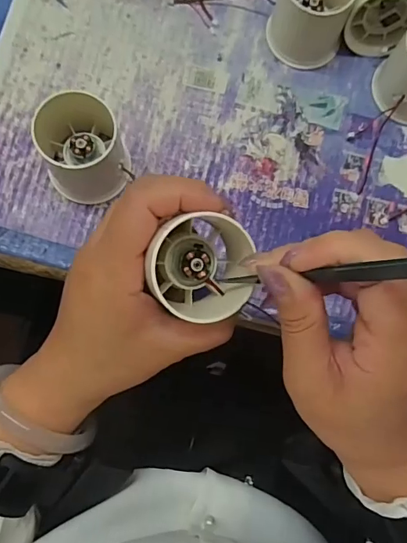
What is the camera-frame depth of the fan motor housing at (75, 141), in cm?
29.7
